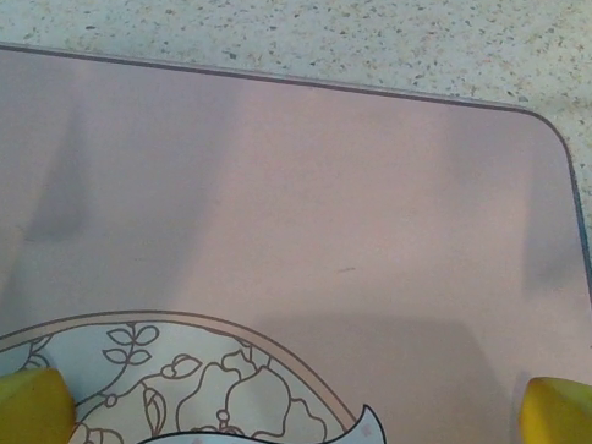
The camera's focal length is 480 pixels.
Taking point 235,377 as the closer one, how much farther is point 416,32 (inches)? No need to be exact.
3 inches.

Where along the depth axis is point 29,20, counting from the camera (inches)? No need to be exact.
9 inches.

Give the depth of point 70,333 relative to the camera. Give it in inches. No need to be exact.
7 inches.

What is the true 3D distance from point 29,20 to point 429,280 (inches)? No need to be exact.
9 inches.

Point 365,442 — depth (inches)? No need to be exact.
7 inches.

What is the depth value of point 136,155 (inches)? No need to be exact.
8 inches.

